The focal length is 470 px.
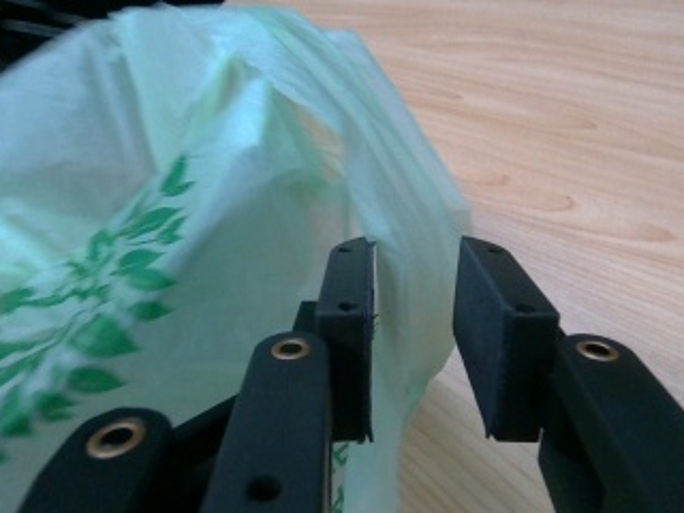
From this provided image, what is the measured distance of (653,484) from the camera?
4.5cm

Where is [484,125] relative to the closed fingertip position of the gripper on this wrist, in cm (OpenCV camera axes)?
(8.2, -9.6, 20.0)

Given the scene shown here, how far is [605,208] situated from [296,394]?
0.238 metres

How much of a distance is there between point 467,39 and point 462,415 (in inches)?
12.19

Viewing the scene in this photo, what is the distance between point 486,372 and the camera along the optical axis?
0.081 m

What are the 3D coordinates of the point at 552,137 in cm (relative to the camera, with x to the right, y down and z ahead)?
(13.3, -7.5, 28.4)

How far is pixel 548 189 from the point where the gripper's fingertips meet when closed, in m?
0.189

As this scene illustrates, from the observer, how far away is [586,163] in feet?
0.866

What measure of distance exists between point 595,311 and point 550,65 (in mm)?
201

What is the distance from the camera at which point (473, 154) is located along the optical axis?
0.299 m

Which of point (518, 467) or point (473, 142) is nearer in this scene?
point (518, 467)

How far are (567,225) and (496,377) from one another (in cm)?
19.7

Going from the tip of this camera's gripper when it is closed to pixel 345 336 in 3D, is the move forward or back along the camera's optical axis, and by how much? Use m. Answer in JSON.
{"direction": "back", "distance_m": 0.038}

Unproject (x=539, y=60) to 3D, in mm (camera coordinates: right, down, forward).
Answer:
(146, -144, 332)

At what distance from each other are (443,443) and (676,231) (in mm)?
155

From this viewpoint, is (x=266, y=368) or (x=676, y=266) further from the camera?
(x=676, y=266)

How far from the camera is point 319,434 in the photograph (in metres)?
0.055

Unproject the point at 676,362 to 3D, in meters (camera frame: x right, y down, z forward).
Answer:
(0.142, 0.045, 0.187)

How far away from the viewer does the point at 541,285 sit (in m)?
0.229

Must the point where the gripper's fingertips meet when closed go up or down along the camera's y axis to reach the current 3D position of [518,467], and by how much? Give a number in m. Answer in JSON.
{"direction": "down", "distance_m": 0.080}

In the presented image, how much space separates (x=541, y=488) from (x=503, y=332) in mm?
142

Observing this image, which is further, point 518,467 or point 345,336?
point 518,467

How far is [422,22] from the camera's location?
419mm

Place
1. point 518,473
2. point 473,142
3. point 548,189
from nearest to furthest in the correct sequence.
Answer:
point 518,473 → point 548,189 → point 473,142

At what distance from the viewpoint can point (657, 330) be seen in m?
0.197

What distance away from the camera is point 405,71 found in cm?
38.1

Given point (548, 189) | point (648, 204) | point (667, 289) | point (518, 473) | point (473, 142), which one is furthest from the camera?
point (473, 142)
